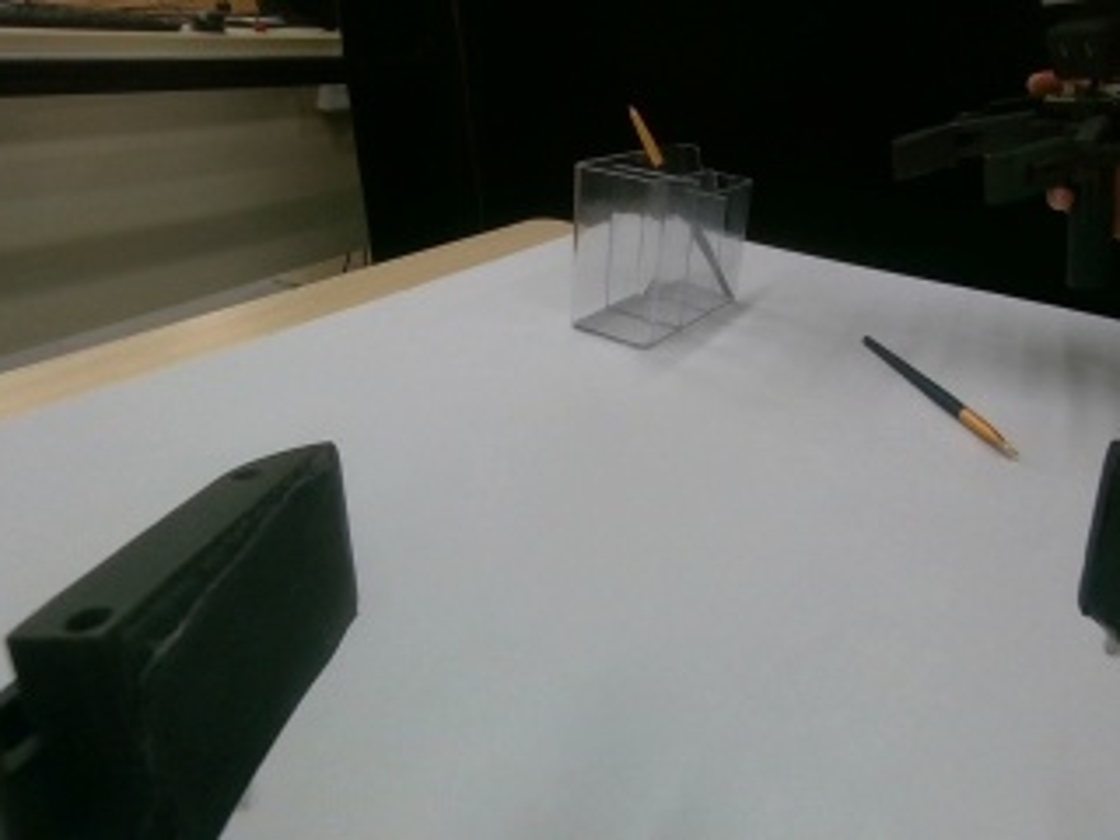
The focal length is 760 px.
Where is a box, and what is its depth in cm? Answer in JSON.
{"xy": [659, 246], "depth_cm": 43.6}
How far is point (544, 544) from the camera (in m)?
0.291
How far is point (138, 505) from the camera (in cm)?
29.2
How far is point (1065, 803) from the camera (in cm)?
21.0
